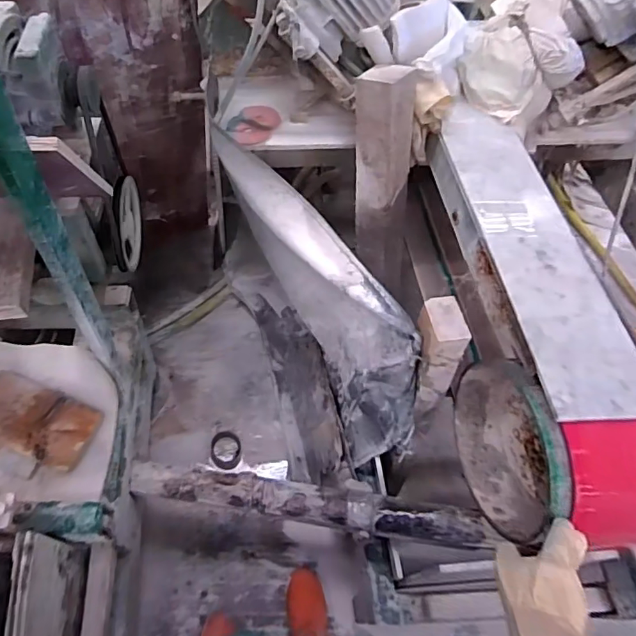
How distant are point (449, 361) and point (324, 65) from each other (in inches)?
22.25

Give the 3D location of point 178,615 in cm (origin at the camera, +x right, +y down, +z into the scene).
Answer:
(-32.0, 65.0, 111.2)

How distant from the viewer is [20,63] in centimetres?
60.2

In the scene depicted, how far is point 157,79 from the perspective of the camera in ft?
3.454

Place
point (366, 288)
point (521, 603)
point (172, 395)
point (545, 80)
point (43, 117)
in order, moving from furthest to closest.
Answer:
point (172, 395)
point (545, 80)
point (366, 288)
point (43, 117)
point (521, 603)

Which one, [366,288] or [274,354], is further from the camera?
[274,354]

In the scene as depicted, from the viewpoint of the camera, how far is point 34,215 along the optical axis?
49.8 cm

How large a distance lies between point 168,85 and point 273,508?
3.186ft

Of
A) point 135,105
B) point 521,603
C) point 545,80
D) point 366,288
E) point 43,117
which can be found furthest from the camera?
point 135,105

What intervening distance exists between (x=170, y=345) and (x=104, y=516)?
70.1 cm

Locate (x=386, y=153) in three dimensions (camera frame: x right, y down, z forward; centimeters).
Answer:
(12.5, -31.8, 92.6)

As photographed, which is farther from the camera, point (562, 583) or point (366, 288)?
point (366, 288)

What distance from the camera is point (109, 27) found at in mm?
886

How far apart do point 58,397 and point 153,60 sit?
0.767 metres

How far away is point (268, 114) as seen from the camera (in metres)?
0.993

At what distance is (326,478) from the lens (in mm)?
1241

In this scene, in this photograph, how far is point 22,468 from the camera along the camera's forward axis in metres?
0.841

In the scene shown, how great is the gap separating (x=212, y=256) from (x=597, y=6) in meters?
1.175

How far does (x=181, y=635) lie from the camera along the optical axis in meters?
1.098

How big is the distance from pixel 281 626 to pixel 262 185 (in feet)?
3.167

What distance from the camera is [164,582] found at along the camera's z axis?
112.5 cm

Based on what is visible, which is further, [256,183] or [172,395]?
[172,395]

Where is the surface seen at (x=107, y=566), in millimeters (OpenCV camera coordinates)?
(-373, 428, 845)
